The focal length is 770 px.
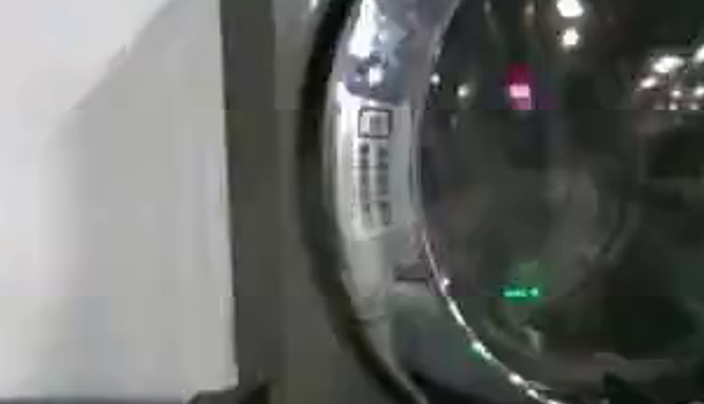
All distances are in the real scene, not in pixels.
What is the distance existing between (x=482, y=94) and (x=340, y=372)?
0.250 m

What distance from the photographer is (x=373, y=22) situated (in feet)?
1.821

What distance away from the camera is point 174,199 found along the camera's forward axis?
4.384ft

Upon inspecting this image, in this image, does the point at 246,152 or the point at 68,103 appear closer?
the point at 246,152

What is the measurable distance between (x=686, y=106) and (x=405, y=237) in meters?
0.287

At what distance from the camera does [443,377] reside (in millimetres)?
577

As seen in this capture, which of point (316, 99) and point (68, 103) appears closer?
point (316, 99)

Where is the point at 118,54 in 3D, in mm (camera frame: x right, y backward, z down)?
(-387, -1323, -245)

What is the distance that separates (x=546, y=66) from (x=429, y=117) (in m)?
0.120

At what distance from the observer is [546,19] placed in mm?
607

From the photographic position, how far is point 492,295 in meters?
0.625

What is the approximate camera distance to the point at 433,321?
57.2 centimetres

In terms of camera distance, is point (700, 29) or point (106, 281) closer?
point (700, 29)

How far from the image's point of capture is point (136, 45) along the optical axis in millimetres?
1325

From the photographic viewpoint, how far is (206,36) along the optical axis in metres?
1.337

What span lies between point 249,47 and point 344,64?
8.9 centimetres

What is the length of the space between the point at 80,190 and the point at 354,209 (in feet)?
2.909

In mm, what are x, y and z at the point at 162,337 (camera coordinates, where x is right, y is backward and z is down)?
(-320, -1340, 232)

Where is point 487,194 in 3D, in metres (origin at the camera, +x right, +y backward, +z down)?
(0.112, -0.629, -0.006)

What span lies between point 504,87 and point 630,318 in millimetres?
231

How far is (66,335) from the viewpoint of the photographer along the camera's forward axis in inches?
52.14
